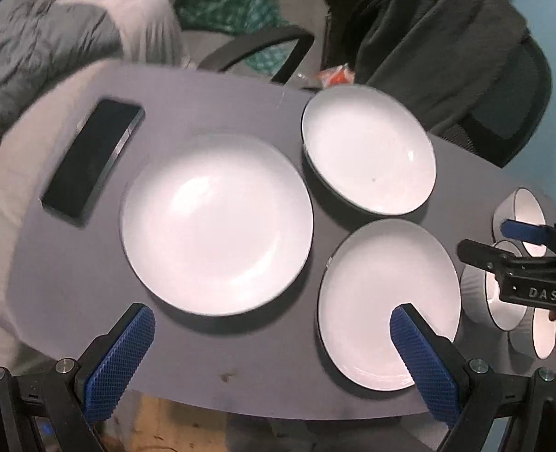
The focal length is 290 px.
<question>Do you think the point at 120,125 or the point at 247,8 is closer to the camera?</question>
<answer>point at 120,125</answer>
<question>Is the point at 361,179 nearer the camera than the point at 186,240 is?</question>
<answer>Nope.</answer>
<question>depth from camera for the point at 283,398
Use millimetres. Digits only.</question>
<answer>213</answer>
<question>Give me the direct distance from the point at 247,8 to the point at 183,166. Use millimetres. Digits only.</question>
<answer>1214</answer>
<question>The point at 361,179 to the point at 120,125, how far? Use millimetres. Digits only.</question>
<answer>261</answer>
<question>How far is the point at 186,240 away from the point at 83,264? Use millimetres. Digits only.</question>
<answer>105</answer>
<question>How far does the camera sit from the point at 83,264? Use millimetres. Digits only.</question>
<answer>214</answer>
